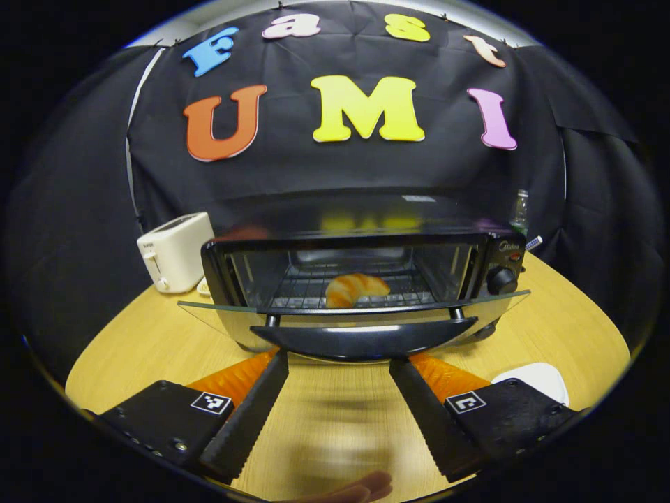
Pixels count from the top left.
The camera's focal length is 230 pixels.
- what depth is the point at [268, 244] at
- Around 175 mm.
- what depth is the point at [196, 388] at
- Around 74 mm.
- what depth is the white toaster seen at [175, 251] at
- Around 367 mm.
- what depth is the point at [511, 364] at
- Around 187 mm.
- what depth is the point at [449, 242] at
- Around 171 mm.
